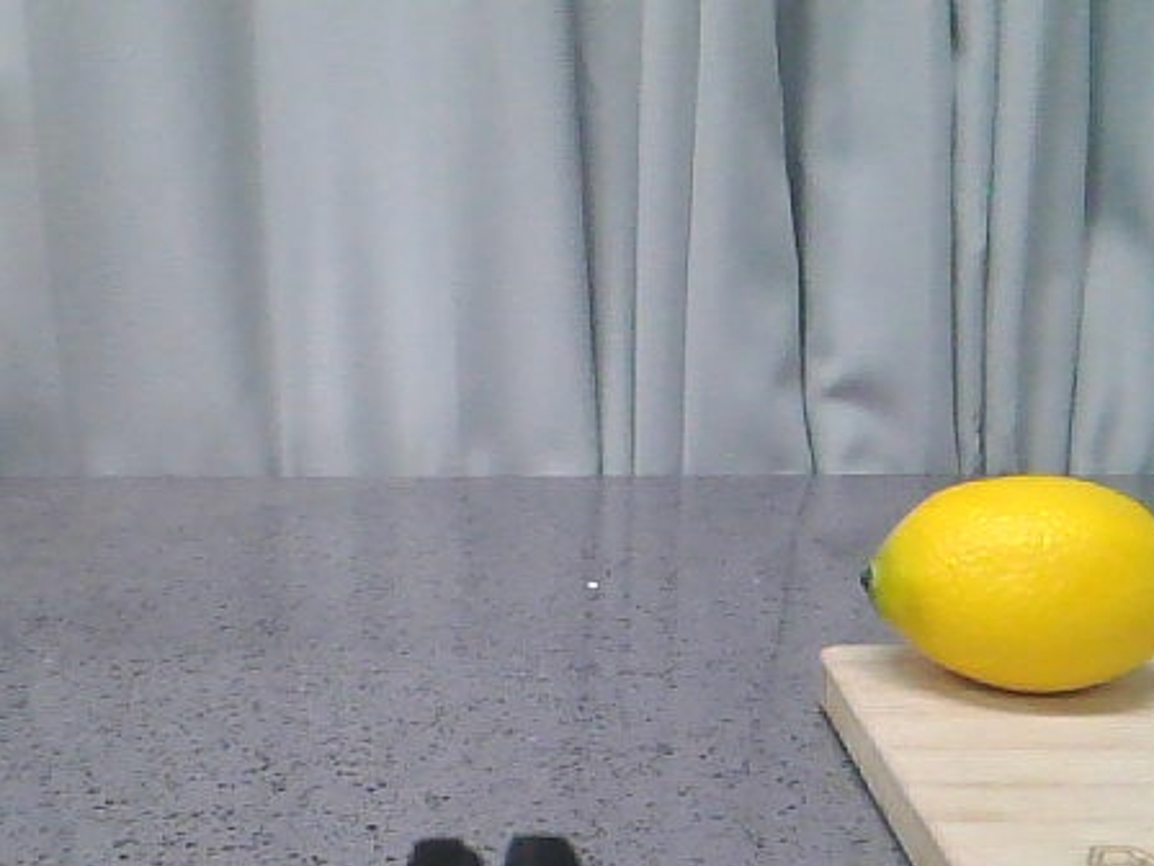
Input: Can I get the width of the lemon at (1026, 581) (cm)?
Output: 7.2
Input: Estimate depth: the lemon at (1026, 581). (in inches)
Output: 14.1
